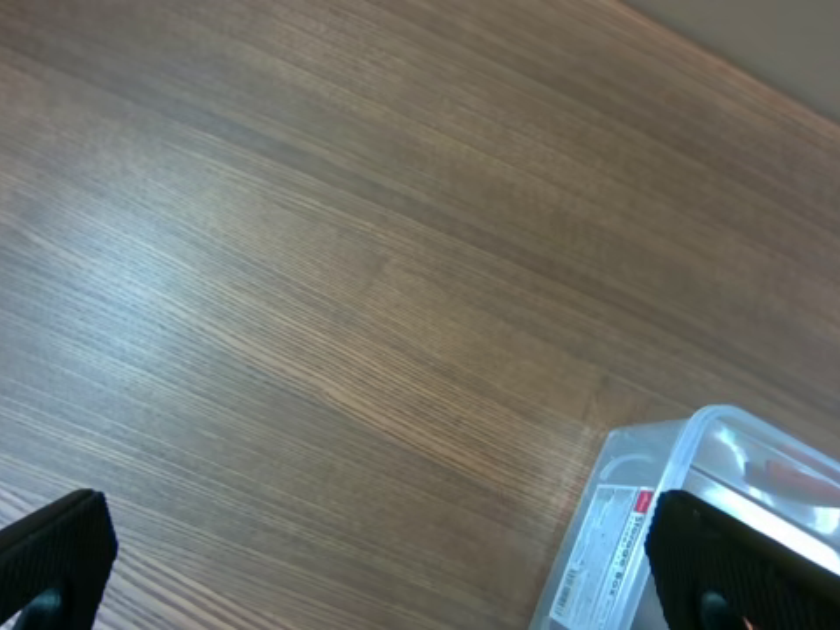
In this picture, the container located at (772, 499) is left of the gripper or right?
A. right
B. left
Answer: A.
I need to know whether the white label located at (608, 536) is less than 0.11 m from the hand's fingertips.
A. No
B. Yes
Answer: A.
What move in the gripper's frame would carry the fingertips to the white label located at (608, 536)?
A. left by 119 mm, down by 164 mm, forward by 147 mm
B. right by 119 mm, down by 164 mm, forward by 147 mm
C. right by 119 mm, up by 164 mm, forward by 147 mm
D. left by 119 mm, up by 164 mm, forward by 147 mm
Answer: B.
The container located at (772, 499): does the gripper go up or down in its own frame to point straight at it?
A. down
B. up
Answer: A.
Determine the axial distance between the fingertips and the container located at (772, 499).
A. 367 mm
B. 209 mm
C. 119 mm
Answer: B.
